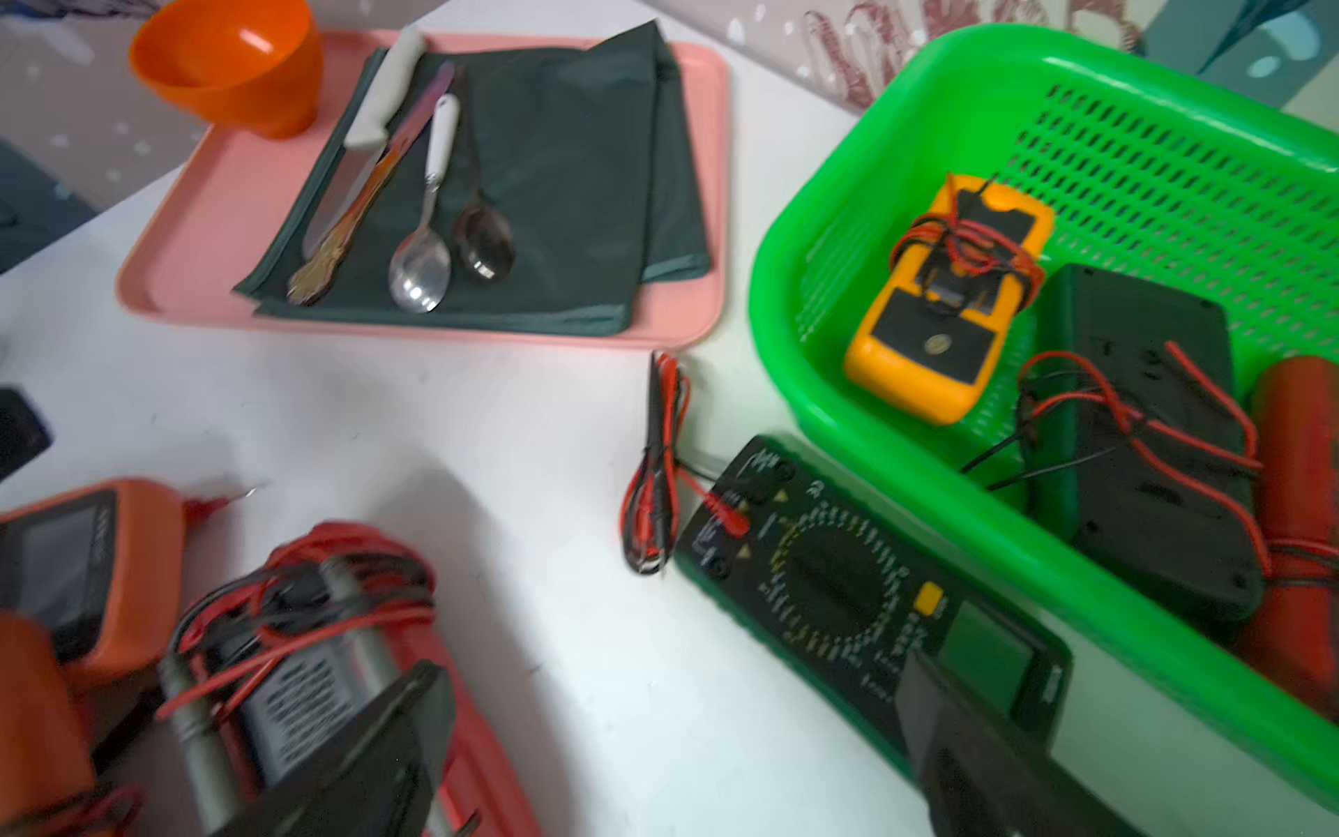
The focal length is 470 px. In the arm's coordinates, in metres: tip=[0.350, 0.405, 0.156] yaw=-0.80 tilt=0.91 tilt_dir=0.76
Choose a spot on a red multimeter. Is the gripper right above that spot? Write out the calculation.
Red multimeter: at (118, 617)
Spot straight below the gripper: (665, 666)
Gap right in the image ≈ -0.223 m
Gap up in the image ≈ 0.014 m
Image right, in the arm's axes = (cos(yaw), sin(yaw)) = (cos(-0.80), sin(-0.80)) = (0.697, -0.717)
Image up, in the arm's axes = (-sin(yaw), cos(yaw)) = (0.717, 0.697)
Move = gap right * image right + gap up * image up = -0.223 * (0.697, -0.717) + 0.014 * (0.717, 0.697) = (-0.145, 0.170) m
Goal = tip + move = (0.350, 0.405) + (-0.145, 0.170) = (0.205, 0.575) m
Distance to move = sqrt((-0.145)^2 + 0.170^2) = 0.223 m
Lined up (within 0.02 m)? 0.223 >= 0.02, so no
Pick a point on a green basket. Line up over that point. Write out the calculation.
Green basket: at (1188, 184)
Spot straight below the gripper: (665, 666)
Gap right in the image ≈ 0.278 m
Gap up in the image ≈ 0.223 m
Image right, in the arm's axes = (cos(yaw), sin(yaw)) = (cos(-0.80), sin(-0.80)) = (0.697, -0.717)
Image up, in the arm's axes = (-sin(yaw), cos(yaw)) = (0.717, 0.697)
Move = gap right * image right + gap up * image up = 0.278 * (0.697, -0.717) + 0.223 * (0.717, 0.697) = (0.354, -0.044) m
Goal = tip + move = (0.350, 0.405) + (0.354, -0.044) = (0.704, 0.361) m
Distance to move = sqrt(0.354^2 + (-0.044)^2) = 0.357 m
Already lined up (within 0.02 m)? 0.357 >= 0.02, so no
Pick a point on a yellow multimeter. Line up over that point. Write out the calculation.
Yellow multimeter: at (923, 356)
Spot straight below the gripper: (665, 666)
Gap right in the image ≈ 0.129 m
Gap up in the image ≈ 0.136 m
Image right, in the arm's axes = (cos(yaw), sin(yaw)) = (cos(-0.80), sin(-0.80)) = (0.697, -0.717)
Image up, in the arm's axes = (-sin(yaw), cos(yaw)) = (0.717, 0.697)
Move = gap right * image right + gap up * image up = 0.129 * (0.697, -0.717) + 0.136 * (0.717, 0.697) = (0.187, 0.002) m
Goal = tip + move = (0.350, 0.405) + (0.187, 0.002) = (0.537, 0.407) m
Distance to move = sqrt(0.187^2 + 0.002^2) = 0.187 m
Already lined up (within 0.02 m)? 0.187 >= 0.02, so no
